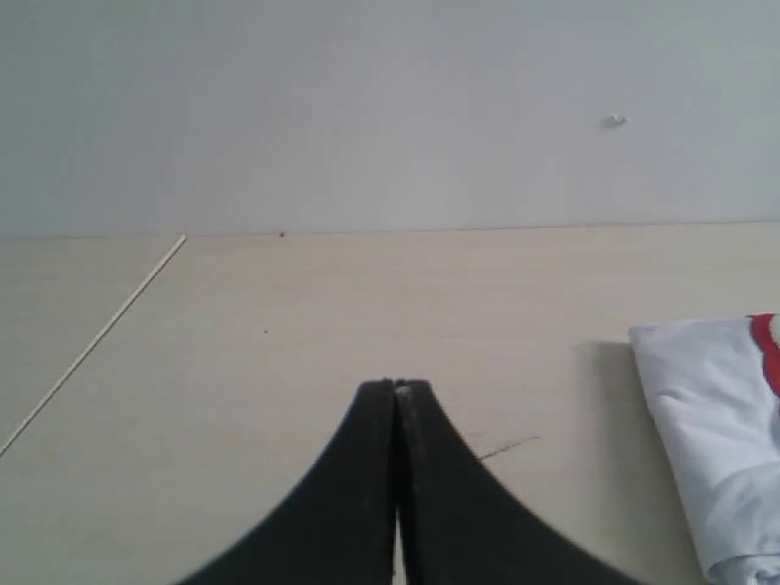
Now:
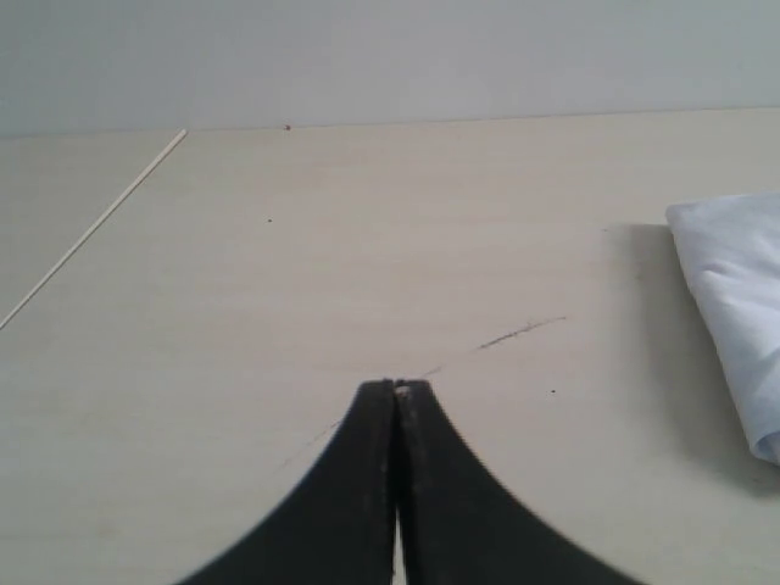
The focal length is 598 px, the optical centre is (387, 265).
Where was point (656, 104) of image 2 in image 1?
[619, 221]
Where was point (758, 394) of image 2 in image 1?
[709, 522]
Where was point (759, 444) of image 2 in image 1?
[711, 570]
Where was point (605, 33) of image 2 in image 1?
[570, 161]
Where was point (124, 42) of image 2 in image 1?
[133, 158]
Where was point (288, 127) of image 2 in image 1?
[282, 234]
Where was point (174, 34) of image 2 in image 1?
[180, 153]
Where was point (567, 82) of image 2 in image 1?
[538, 201]
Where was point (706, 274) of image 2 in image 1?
[663, 399]
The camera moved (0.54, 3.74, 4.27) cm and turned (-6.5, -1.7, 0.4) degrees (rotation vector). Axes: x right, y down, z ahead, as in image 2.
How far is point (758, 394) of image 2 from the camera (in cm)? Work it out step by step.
Match in image 1: (709, 522)
Lens distortion: small
Without the rotation = (709, 522) rotated by (6.5, 1.7, -0.4) degrees = (720, 446)
Disparity in y = 446 − 394 = 52 px
Pixels from centre = 446 − 265 = 181 px
Depth = (focal length × move down − pixels from centre × move ahead) / disparity = (598 × 3.74 − 181 × 4.27) / 52 = (2236.52 − 772.87) / 52 = 1463.65 / 52 = 28.1 cm
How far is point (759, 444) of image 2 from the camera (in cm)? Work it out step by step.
Match in image 1: (711, 570)
Lens distortion: small
Without the rotation = (711, 570) rotated by (6.5, 1.7, -0.4) degrees = (719, 491)
Disparity in y = 491 − 444 = 47 px
Pixels from centre = 491 − 265 = 226 px
Depth = (focal length × move down − pixels from centre × move ahead) / disparity = (598 × 3.74 − 226 × 4.27) / 47 = (2236.52 − 965.02) / 47 = 1271.5 / 47 = 27.1 cm
